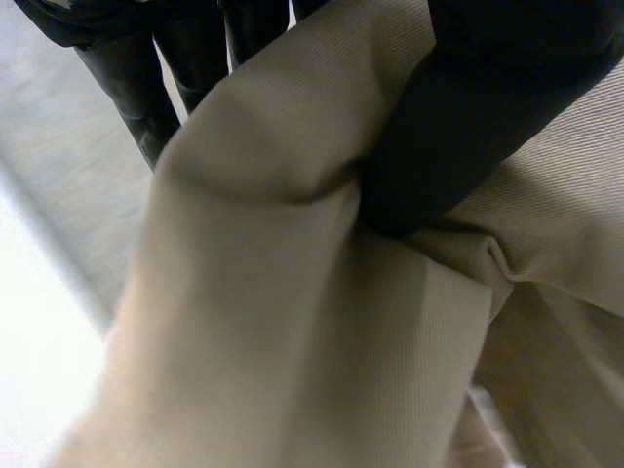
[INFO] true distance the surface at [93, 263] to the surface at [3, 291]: 13 centimeters
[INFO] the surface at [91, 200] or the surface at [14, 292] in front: the surface at [14, 292]
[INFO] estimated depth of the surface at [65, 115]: 57 centimeters
